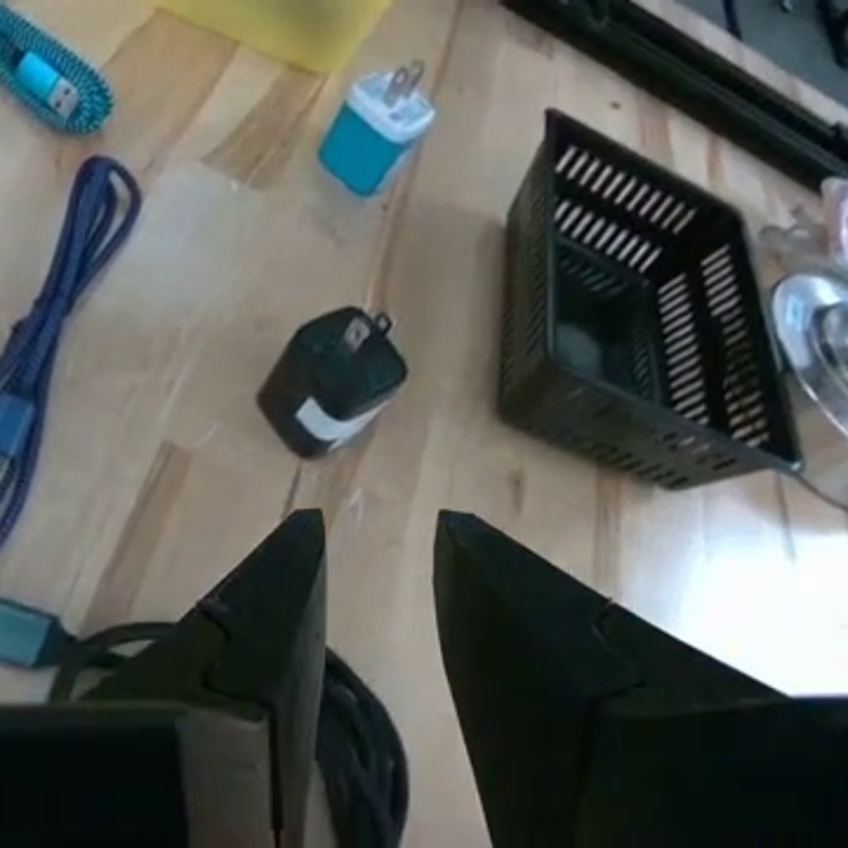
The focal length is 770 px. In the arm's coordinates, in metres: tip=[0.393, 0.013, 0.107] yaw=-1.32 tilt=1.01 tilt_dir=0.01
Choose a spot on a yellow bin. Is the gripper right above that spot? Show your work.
Yellow bin: at (307, 43)
Spot straight below the gripper: (200, 733)
Error right in the picture ≈ 0.018 m
Error up in the picture ≈ 0.307 m
Picture right, in the arm's axes = (cos(yaw), sin(yaw)) = (cos(-1.32), sin(-1.32)) = (0.248, -0.969)
Picture up, in the arm's axes = (-sin(yaw), cos(yaw)) = (0.969, 0.248)
Move = error right × picture right + error up × picture up = 0.018 × (0.248, -0.969) + 0.307 × (0.969, 0.248) = (0.302, 0.059) m
New position = tip + move = (0.393, 0.013) + (0.302, 0.059) = (0.695, 0.072) m
Length of the move = √(0.302² + 0.059²) = 0.308 m
Lined up (within 0.02 m)? 0.308 ≥ 0.02, so no
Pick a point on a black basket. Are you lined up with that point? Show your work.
Black basket: at (679, 378)
Spot straight below the gripper: (200, 733)
Error right in the picture ≈ 0.204 m
Error up in the picture ≈ 0.167 m
Picture right, in the arm's axes = (cos(yaw), sin(yaw)) = (cos(-1.32), sin(-1.32)) = (0.248, -0.969)
Picture up, in the arm's axes = (-sin(yaw), cos(yaw)) = (0.969, 0.248)
Move = error right × picture right + error up × picture up = 0.204 × (0.248, -0.969) + 0.167 × (0.969, 0.248) = (0.212, -0.156) m
New position = tip + move = (0.393, 0.013) + (0.212, -0.156) = (0.605, -0.143) m
Length of the move = √(0.212² + (-0.156)²) = 0.263 m
Lined up (within 0.02 m)? 0.263 ≥ 0.02, so no
